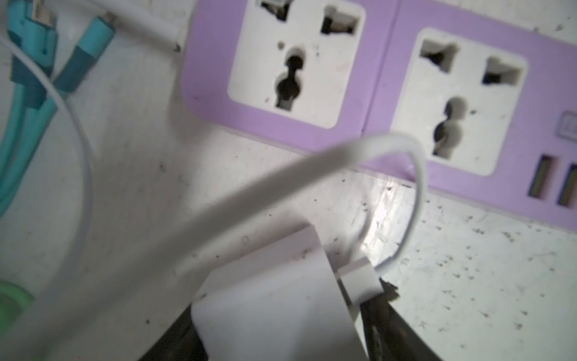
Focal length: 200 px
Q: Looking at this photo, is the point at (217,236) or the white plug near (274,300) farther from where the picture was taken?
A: The point at (217,236).
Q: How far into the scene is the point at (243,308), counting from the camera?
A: ~6.7 cm.
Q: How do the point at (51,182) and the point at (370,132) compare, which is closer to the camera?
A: The point at (370,132).
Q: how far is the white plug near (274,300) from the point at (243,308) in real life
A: ~1.1 cm.
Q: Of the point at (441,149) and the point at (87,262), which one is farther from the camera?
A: The point at (87,262).
